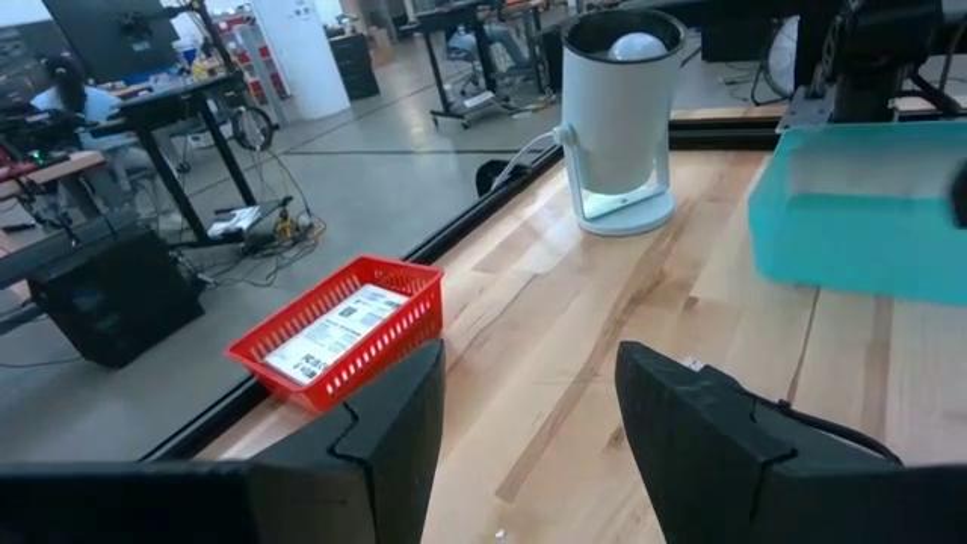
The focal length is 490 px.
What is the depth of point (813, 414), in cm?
34.9
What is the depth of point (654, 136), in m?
0.566
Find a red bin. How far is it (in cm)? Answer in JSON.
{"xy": [411, 325], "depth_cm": 48.8}
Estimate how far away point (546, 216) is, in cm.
74.8
